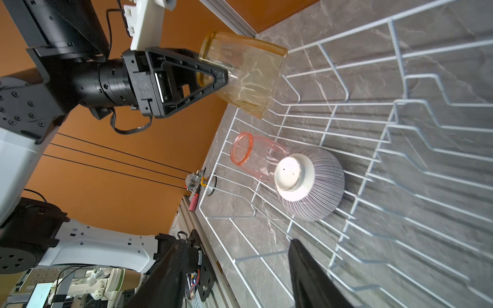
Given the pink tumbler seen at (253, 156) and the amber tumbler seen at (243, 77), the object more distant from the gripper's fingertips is the pink tumbler.
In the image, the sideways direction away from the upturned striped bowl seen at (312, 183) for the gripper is left.
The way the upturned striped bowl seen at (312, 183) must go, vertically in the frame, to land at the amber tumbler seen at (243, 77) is up.
